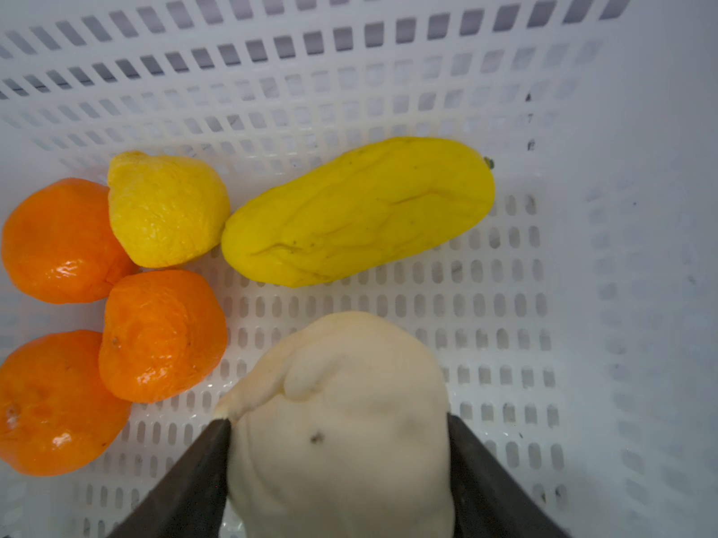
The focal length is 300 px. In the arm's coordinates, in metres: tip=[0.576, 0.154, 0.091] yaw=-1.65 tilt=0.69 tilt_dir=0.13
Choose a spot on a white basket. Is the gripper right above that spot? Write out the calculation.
White basket: at (590, 312)
Where the gripper would land: (329, 432)
Error right in the picture ≈ 0.112 m
Error up in the picture ≈ 0.035 m
Picture right, in the arm's axes = (cos(yaw), sin(yaw)) = (cos(-1.65), sin(-1.65)) = (-0.079, -0.997)
Picture up, in the arm's axes = (-sin(yaw), cos(yaw)) = (0.997, -0.079)
Move = error right · picture right + error up · picture up = 0.112 · (-0.079, -0.997) + 0.035 · (0.997, -0.079) = (0.026, -0.114) m
New position = tip + move = (0.576, 0.154) + (0.026, -0.114) = (0.602, 0.040) m
Distance to move = √(0.026² + (-0.114)²) = 0.117 m
Lined up (within 0.02 m)? 0.117 ≥ 0.02, so no
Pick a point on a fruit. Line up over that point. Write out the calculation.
Fruit: at (51, 417)
Where the gripper would land: (329, 432)
Error right in the picture ≈ -0.125 m
Error up in the picture ≈ -0.005 m (measured parallel to the ground, though from here the point appears above the landing spot)
Picture right, in the arm's axes = (cos(yaw), sin(yaw)) = (cos(-1.65), sin(-1.65)) = (-0.079, -0.997)
Picture up, in the arm's axes = (-sin(yaw), cos(yaw)) = (0.997, -0.079)
Move = error right · picture right + error up · picture up = -0.125 · (-0.079, -0.997) + (-0.005) · (0.997, -0.079) = (0.005, 0.125) m
New position = tip + move = (0.576, 0.154) + (0.005, 0.125) = (0.581, 0.279) m
Distance to move = √(0.005² + 0.125²) = 0.125 m
Lined up before moving (within 0.02 m)? 0.125 ≥ 0.02, so no
